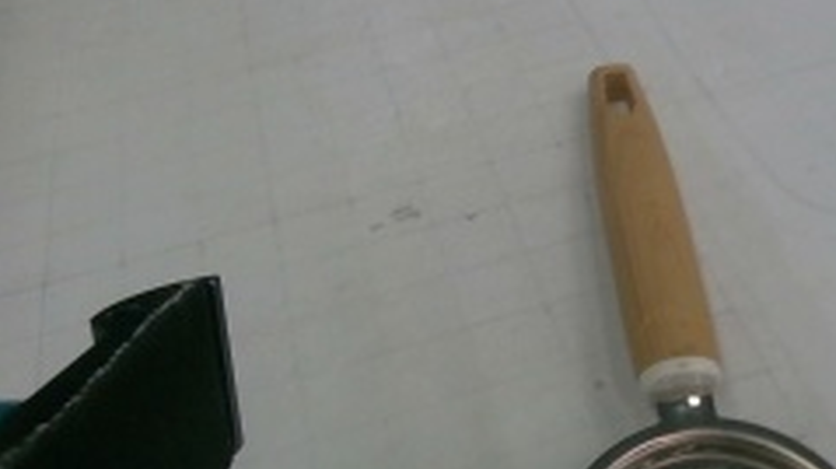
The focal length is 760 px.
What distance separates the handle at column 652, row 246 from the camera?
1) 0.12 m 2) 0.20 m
2
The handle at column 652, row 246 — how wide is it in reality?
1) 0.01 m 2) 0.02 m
2
